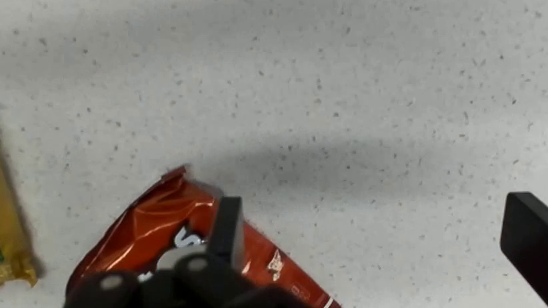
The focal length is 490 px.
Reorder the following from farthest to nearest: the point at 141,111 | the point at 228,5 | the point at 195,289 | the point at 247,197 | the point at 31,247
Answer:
1. the point at 31,247
2. the point at 247,197
3. the point at 141,111
4. the point at 228,5
5. the point at 195,289

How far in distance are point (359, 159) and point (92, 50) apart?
0.144m

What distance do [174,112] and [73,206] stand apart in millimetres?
87

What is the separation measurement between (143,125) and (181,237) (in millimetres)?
61

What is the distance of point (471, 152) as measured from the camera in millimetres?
254

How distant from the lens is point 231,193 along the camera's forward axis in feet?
0.890

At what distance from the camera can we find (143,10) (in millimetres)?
224

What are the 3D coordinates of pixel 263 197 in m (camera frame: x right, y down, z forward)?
(-0.006, 0.024, 0.272)

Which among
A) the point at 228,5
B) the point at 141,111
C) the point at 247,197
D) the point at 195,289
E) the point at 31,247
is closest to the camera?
the point at 195,289

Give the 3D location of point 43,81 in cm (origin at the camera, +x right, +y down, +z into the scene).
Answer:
(-11.4, -3.6, 24.3)

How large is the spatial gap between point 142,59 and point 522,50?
0.590 feet

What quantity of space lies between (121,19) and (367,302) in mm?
219

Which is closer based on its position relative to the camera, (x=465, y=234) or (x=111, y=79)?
(x=111, y=79)

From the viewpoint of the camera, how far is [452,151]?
0.834 feet

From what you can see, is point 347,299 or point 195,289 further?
point 347,299

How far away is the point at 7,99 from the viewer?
248 mm

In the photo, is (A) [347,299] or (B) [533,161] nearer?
(B) [533,161]

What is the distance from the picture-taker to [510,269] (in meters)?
0.292

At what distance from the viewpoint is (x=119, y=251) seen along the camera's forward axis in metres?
0.240

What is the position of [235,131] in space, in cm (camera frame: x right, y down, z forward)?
(-2.0, -1.2, 25.3)

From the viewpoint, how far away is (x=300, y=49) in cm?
23.1

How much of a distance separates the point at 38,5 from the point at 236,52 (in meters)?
0.092

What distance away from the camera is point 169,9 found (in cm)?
22.3
